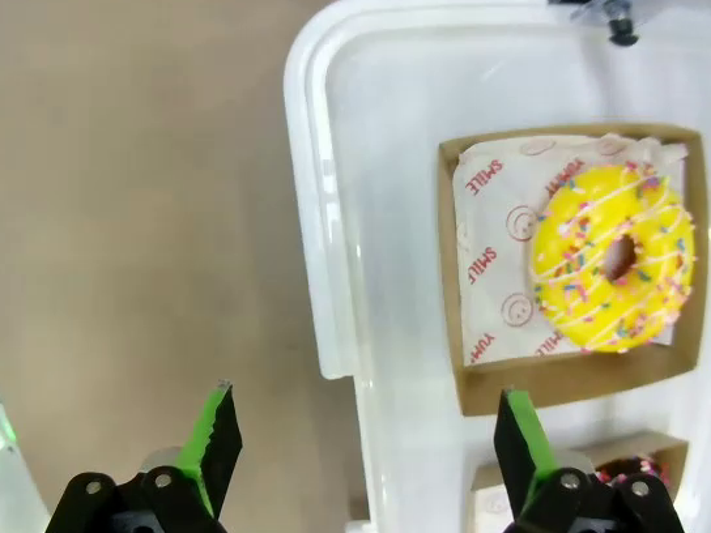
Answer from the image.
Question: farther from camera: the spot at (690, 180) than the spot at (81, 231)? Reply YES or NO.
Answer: NO

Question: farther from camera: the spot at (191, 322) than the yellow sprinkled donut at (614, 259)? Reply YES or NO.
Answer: YES

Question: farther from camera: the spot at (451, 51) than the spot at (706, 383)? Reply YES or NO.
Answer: NO

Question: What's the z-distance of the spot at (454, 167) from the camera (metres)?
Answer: around 0.220 m

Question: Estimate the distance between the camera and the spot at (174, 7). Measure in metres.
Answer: around 0.216 m

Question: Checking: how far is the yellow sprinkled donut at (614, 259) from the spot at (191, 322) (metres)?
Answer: around 0.228 m

